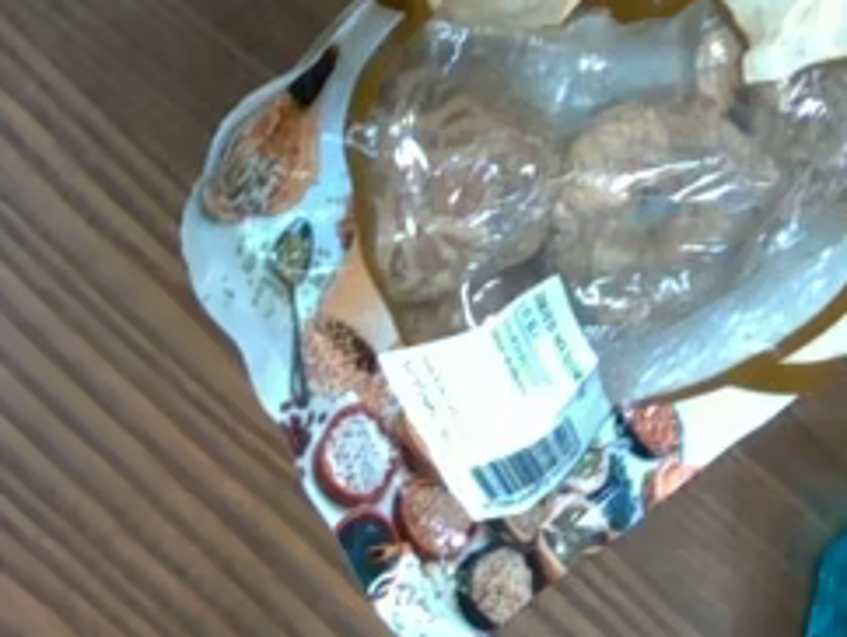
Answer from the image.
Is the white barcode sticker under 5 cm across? yes
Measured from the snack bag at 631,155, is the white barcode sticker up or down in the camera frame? down
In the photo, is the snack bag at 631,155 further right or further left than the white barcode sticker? right
